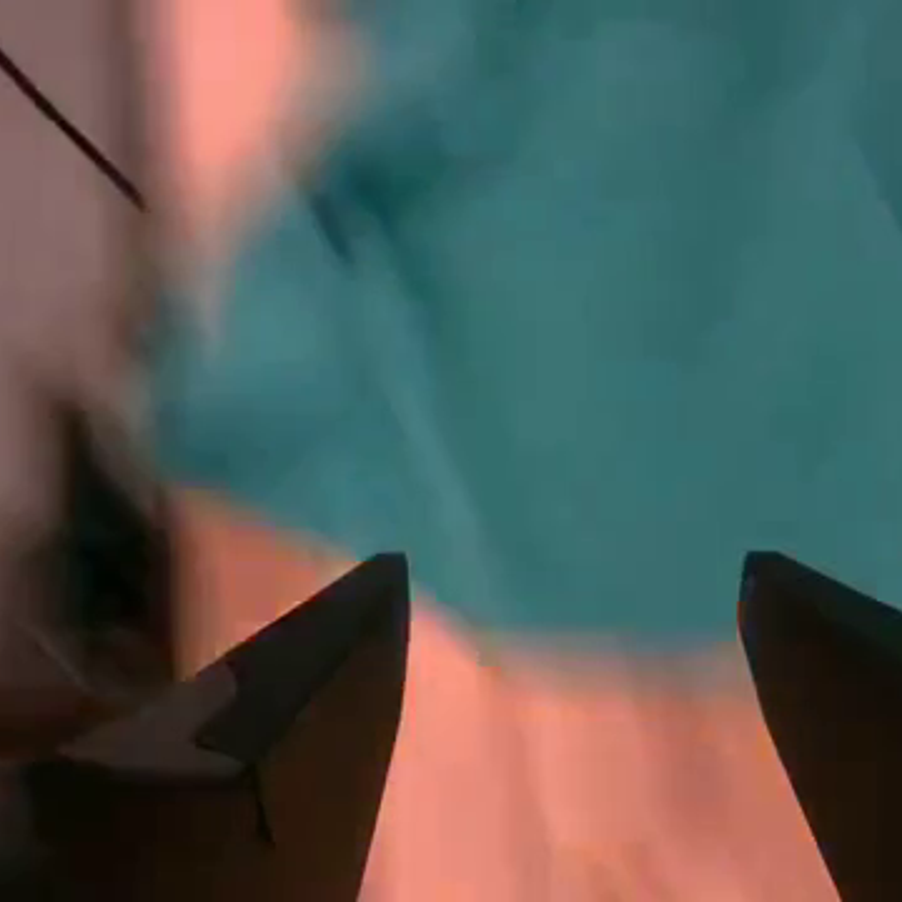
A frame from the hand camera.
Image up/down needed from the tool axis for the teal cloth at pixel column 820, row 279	Up.
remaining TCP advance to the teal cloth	127 millimeters.
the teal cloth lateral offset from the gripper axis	73 millimeters to the right.
